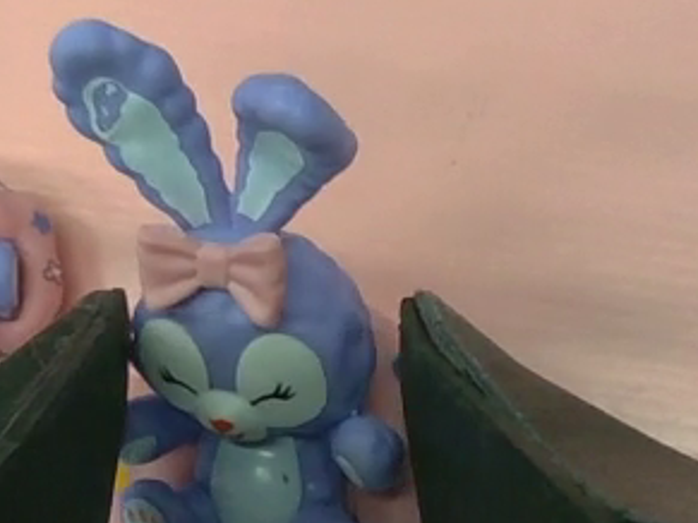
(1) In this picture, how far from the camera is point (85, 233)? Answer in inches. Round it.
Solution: 8 in
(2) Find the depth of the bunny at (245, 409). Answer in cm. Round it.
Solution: 13 cm
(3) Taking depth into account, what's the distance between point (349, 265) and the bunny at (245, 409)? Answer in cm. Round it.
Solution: 6 cm
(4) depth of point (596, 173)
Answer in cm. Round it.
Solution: 18 cm
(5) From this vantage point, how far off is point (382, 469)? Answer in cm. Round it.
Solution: 14 cm
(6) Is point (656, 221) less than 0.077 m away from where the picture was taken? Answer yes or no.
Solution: no
